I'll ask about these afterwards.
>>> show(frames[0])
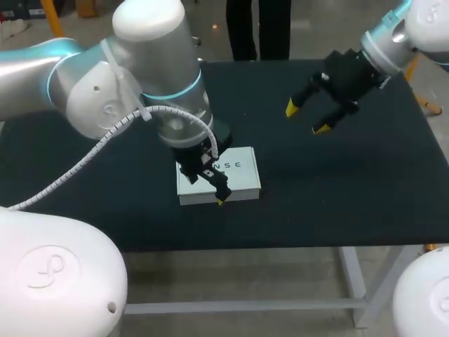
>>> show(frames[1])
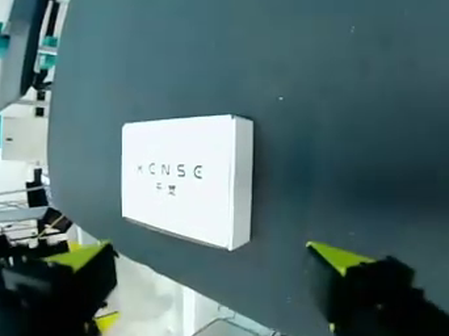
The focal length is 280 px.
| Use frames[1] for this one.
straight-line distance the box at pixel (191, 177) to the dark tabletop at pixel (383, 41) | 26 cm |
